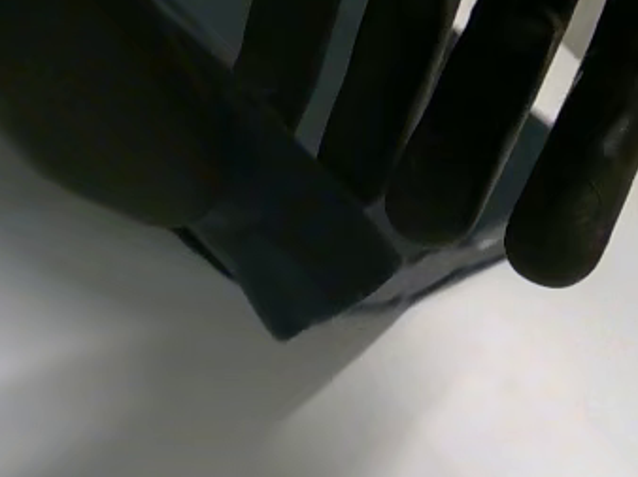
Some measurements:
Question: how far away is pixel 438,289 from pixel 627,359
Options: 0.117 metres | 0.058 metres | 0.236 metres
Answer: 0.117 metres

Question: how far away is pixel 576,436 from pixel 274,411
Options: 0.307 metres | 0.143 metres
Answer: 0.143 metres

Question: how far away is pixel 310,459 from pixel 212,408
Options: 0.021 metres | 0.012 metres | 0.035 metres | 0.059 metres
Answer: 0.035 metres

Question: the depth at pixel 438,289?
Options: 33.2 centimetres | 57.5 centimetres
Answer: 33.2 centimetres

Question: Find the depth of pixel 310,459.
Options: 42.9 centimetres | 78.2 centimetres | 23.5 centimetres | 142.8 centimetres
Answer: 23.5 centimetres

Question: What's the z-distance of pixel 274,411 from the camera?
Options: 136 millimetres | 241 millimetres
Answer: 241 millimetres

